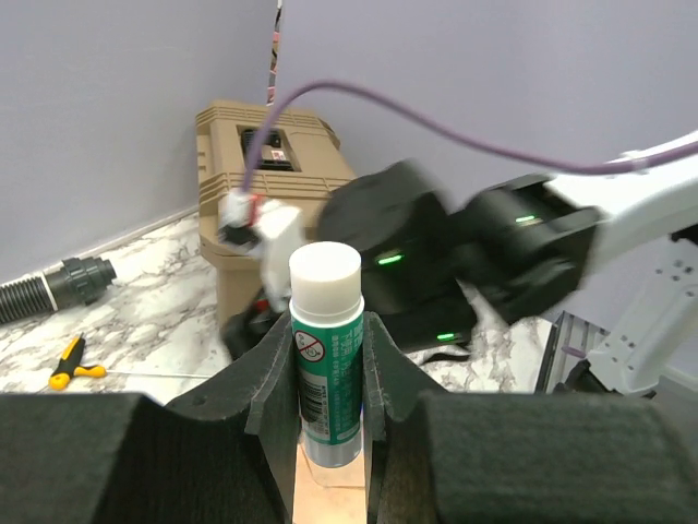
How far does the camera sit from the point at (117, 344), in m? Maybe 0.574 m.
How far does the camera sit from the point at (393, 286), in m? Maybe 0.235 m.
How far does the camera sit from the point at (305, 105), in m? Maybe 0.927 m.
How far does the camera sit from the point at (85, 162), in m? Maybe 0.656 m.
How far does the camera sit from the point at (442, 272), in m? Maybe 0.249 m.
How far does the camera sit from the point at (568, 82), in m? Maybe 0.666 m.
